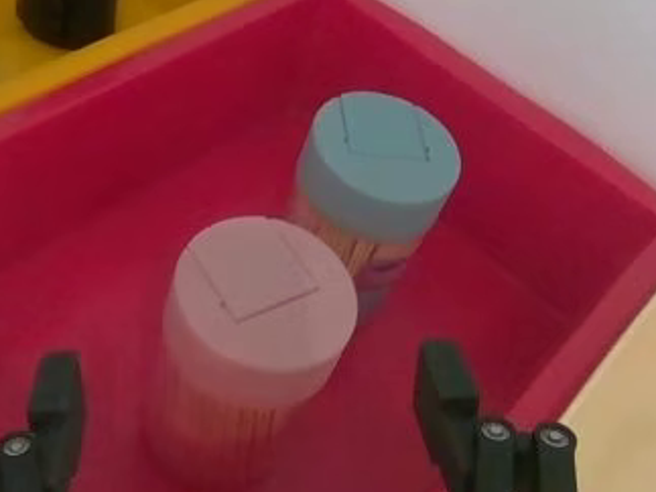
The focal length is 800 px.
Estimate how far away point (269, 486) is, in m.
0.25
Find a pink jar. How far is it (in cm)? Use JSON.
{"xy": [252, 320], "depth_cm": 19.9}
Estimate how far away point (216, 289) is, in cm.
20.2
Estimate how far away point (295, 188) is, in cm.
25.6
